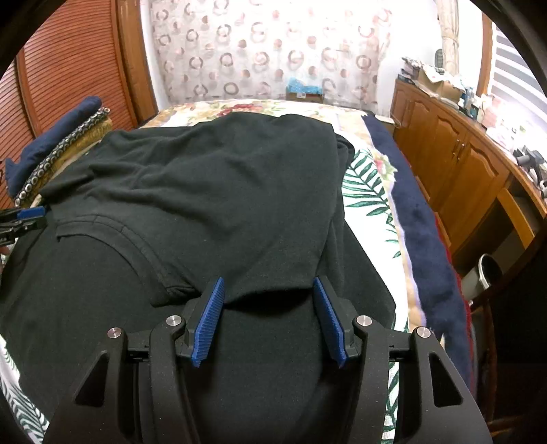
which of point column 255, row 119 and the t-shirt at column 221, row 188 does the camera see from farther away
Point column 255, row 119 is deeper.

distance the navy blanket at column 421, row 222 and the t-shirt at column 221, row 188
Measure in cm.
roughly 55.9 centimeters

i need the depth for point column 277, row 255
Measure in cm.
It's about 11.9 centimeters away.

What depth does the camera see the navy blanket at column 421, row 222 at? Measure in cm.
47.4 centimeters, roughly.

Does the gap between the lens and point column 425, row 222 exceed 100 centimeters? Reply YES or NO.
NO

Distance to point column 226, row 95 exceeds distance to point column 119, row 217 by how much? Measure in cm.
Roughly 158.0 centimeters.

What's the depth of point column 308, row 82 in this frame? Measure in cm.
154.1 centimeters or so.

